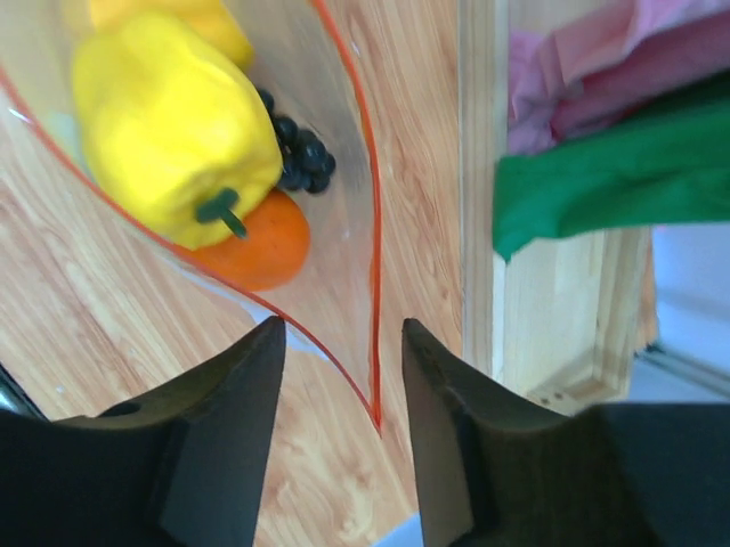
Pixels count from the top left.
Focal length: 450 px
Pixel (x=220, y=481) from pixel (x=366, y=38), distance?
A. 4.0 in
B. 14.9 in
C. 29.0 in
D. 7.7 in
B
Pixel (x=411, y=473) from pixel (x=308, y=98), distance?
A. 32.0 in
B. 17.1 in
B
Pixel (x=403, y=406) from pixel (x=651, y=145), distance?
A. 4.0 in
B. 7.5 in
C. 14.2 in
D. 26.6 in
C
